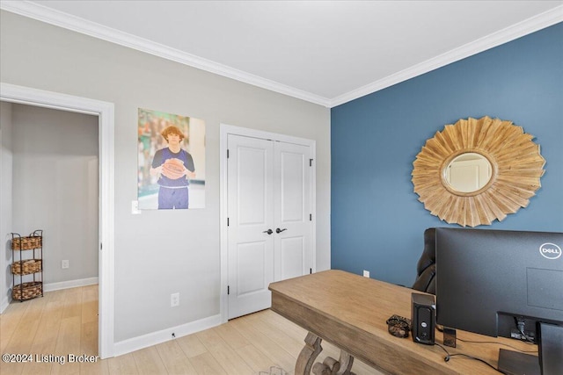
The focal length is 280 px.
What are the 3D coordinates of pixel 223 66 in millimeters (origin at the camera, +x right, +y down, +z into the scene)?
(-603, -1252, 2854)

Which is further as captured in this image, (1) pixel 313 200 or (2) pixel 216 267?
(1) pixel 313 200

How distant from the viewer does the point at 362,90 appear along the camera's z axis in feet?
11.2

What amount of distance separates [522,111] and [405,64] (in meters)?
1.12

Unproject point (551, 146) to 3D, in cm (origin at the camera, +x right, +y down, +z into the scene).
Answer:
(203, -31, 209)

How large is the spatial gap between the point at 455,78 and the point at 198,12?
7.71 ft

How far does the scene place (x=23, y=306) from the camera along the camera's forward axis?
10.4 feet

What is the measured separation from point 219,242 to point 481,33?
9.92ft

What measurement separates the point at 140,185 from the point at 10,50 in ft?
4.08

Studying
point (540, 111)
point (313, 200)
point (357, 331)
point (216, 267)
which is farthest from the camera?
point (313, 200)

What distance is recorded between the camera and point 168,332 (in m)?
2.52

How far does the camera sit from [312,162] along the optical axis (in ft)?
12.2

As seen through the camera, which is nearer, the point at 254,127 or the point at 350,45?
the point at 350,45

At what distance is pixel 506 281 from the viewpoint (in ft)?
2.85

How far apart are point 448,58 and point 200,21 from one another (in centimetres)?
227

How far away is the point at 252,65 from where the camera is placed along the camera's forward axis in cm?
286

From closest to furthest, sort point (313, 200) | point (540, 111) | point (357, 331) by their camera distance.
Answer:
point (357, 331) → point (540, 111) → point (313, 200)

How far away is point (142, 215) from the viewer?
2.42 m

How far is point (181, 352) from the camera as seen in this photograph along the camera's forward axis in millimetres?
2320

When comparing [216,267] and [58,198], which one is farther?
[58,198]

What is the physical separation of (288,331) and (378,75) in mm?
2869

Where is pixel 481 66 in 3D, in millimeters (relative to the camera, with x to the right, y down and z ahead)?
(1774, -1076, 2453)

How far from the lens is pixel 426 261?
2094mm
